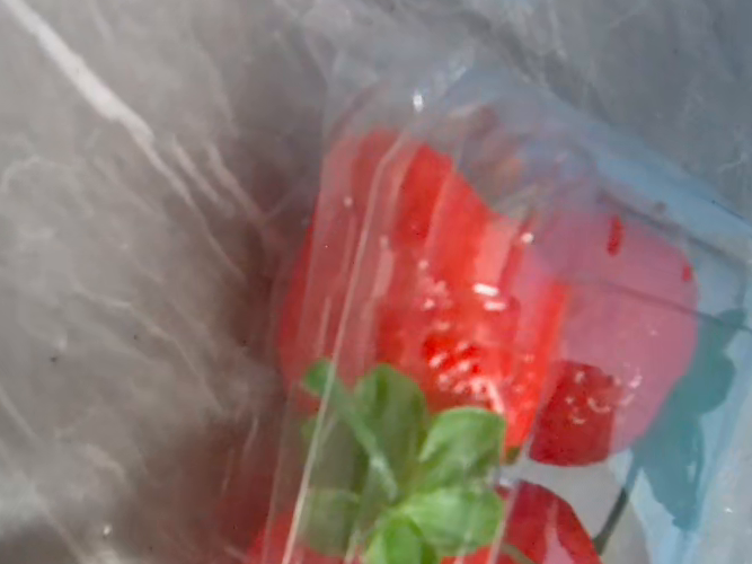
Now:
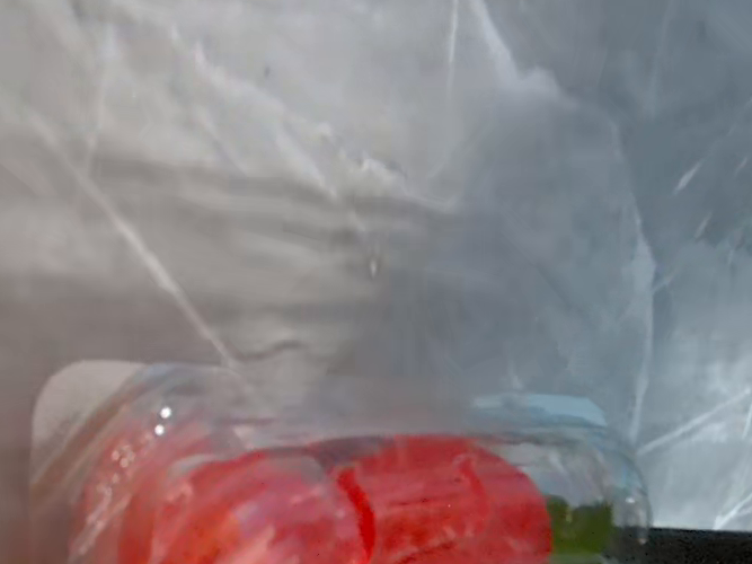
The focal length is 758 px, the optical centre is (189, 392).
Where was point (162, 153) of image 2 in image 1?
out of view
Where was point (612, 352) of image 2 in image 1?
out of view
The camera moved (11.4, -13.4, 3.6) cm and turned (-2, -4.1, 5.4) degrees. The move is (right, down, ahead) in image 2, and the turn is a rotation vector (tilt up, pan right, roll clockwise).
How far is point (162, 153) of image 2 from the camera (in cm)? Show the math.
Same point in image 1: out of view, so can't triangulate
Depth by eye ≈ 10.3 cm
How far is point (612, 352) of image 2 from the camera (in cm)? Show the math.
Same point in image 1: out of view, so can't triangulate
Depth by eye ≈ 17.3 cm
